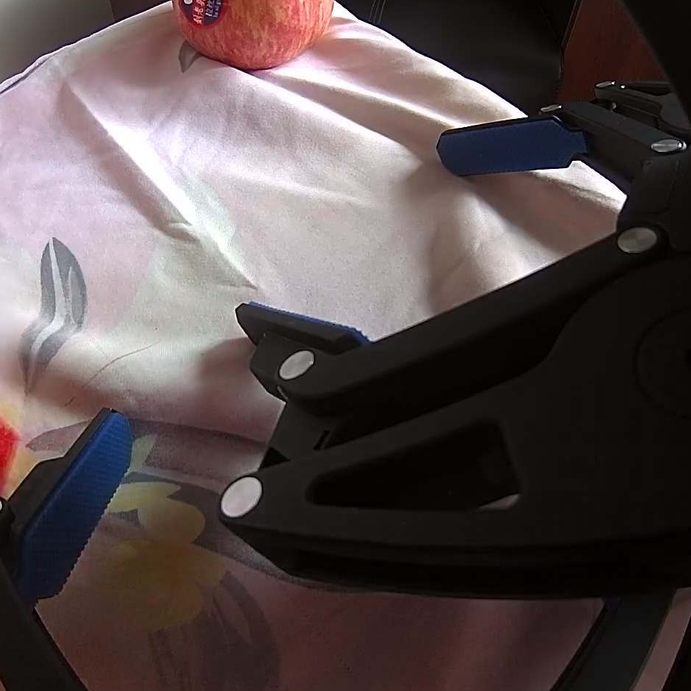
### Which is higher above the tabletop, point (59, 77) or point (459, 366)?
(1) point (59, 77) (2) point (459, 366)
2

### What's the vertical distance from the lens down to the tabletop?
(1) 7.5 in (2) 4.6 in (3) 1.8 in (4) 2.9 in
2

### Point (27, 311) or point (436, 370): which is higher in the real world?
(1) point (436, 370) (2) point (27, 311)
1

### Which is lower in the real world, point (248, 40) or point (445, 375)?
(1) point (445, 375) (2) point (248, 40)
2

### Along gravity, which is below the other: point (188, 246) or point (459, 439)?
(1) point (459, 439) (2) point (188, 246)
2

